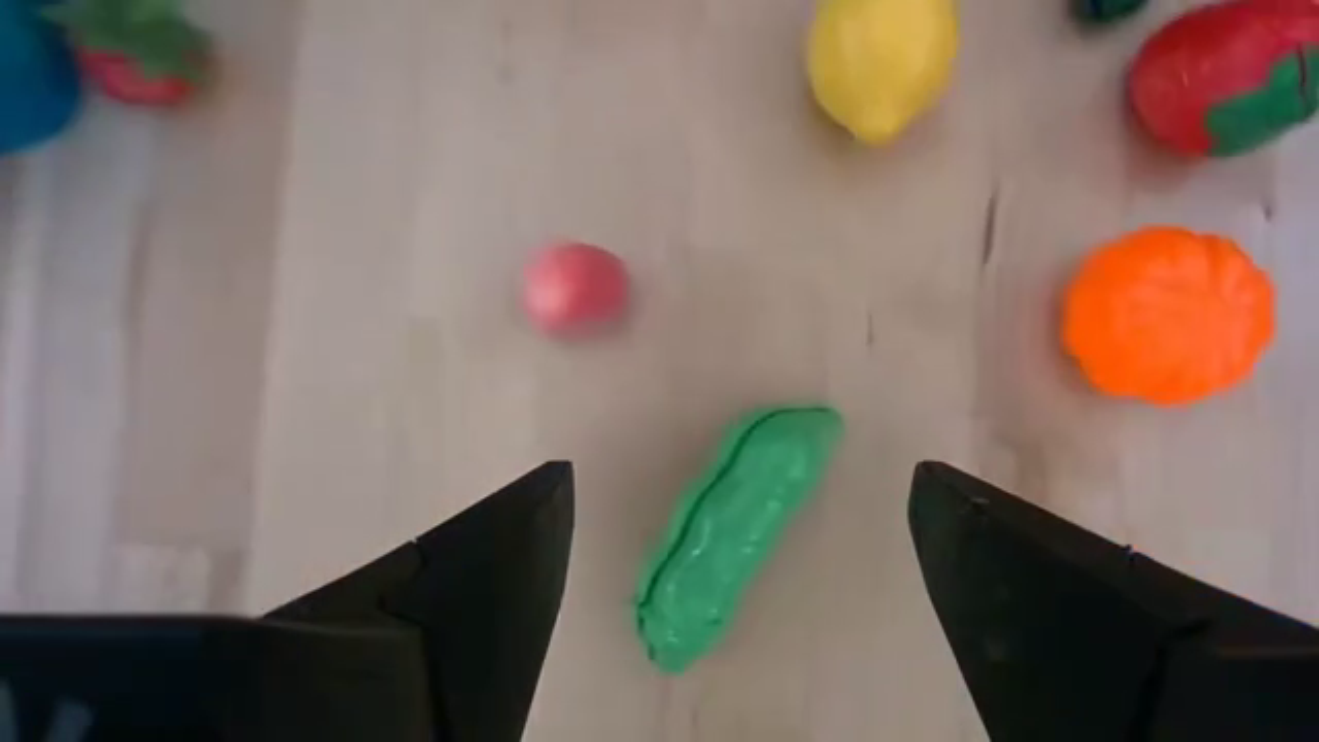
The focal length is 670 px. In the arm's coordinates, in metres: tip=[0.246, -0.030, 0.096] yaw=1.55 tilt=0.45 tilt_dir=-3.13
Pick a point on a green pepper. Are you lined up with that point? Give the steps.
Green pepper: pixel (738, 503)
Spot straight below the gripper: (706, 473)
Gap right in the image: about 0.008 m
Gap up in the image: about -0.009 m
Image right, in the arm's axes = (cos(yaw), sin(yaw)) = (cos(1.55), sin(1.55)) = (0.021, 1.000)
Image up, in the arm's axes = (-sin(yaw), cos(yaw)) = (-1.000, 0.021)
Move = gap right * image right + gap up * image up = 0.008 * (0.021, 1.000) + (-0.009) * (-1.000, 0.021) = (0.009, 0.008) m
New position = tip + move = (0.246, -0.030) + (0.009, 0.008) = (0.255, -0.022) m
Length of the move = sqrt(0.009^2 + 0.008^2) = 0.012 m
Lined up (within 0.02 m)? 0.012 < 0.02, so yes
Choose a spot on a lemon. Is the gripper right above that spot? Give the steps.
Lemon: pixel (881, 44)
Spot straight below the gripper: (706, 473)
Gap right in the image: about 0.049 m
Gap up in the image: about 0.117 m
Image right, in the arm's axes = (cos(yaw), sin(yaw)) = (cos(1.55), sin(1.55)) = (0.021, 1.000)
Image up, in the arm's axes = (-sin(yaw), cos(yaw)) = (-1.000, 0.021)
Move = gap right * image right + gap up * image up = 0.049 * (0.021, 1.000) + 0.117 * (-1.000, 0.021) = (-0.116, 0.051) m
New position = tip + move = (0.246, -0.030) + (-0.116, 0.051) = (0.130, 0.021) m
Length of the move = sqrt((-0.116)^2 + 0.051^2) = 0.127 m
Lined up (within 0.02 m)? 0.127 >= 0.02, so no
